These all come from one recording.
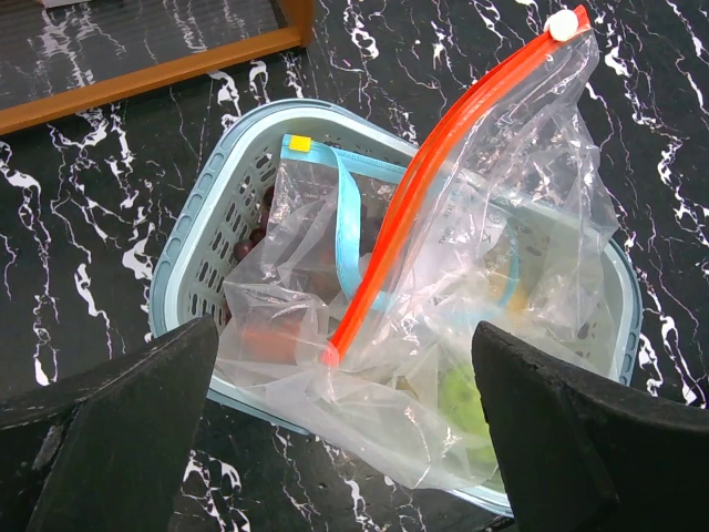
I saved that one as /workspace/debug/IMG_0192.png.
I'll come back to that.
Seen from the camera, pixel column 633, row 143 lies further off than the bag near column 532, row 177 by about 22.5cm.
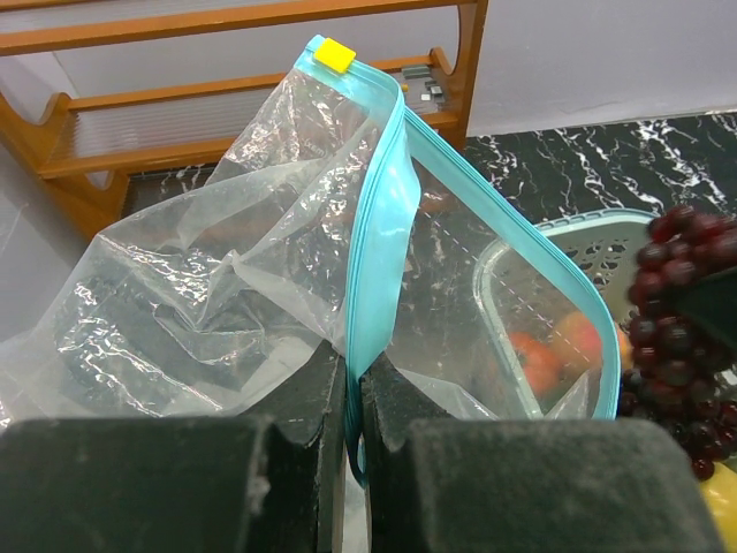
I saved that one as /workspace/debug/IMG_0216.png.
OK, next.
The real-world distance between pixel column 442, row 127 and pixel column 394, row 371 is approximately 45.7cm.
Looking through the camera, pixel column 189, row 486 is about 3.1cm away.
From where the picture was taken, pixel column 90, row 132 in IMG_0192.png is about 43.7cm away.
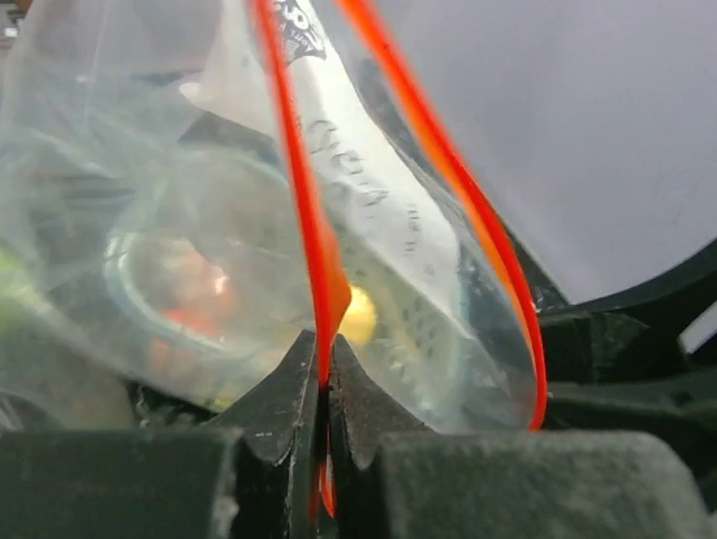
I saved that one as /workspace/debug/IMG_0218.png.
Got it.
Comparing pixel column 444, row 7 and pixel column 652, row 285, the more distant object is pixel column 444, row 7.
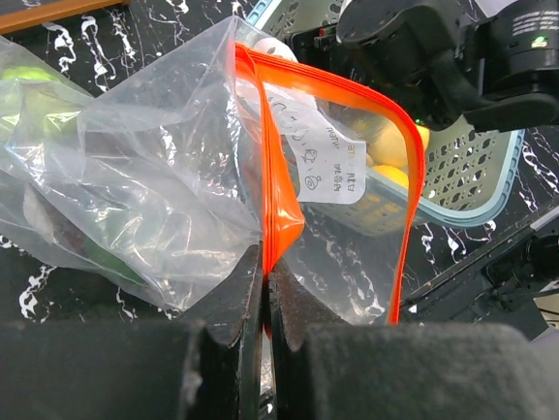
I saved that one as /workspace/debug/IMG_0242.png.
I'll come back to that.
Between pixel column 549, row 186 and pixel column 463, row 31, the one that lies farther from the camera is pixel column 549, row 186.
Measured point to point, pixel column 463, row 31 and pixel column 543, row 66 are 5.8cm apart.
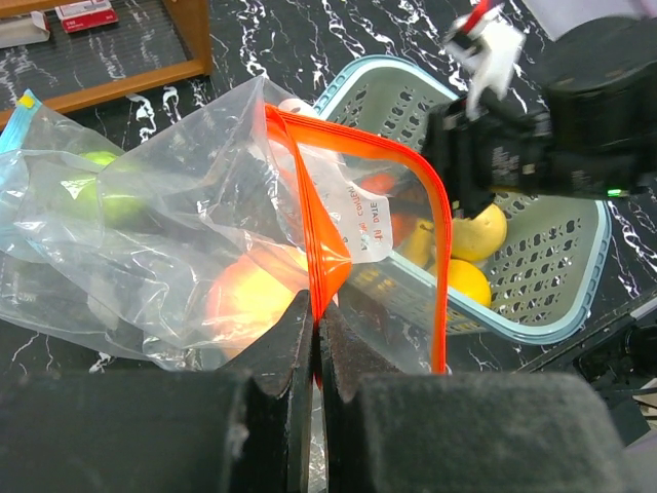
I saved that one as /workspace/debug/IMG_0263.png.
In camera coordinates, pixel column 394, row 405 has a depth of 3.2cm.
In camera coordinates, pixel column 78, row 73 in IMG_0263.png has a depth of 52.3cm.
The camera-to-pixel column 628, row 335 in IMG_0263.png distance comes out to 52.8cm.
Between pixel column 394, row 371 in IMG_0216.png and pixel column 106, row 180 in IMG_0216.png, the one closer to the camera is pixel column 394, row 371 in IMG_0216.png.
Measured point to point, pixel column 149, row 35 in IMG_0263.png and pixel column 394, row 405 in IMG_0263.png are 66.6cm apart.
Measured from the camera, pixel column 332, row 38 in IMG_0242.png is 33.9cm away.
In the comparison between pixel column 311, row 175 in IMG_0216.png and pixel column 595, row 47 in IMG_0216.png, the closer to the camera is pixel column 311, row 175 in IMG_0216.png.
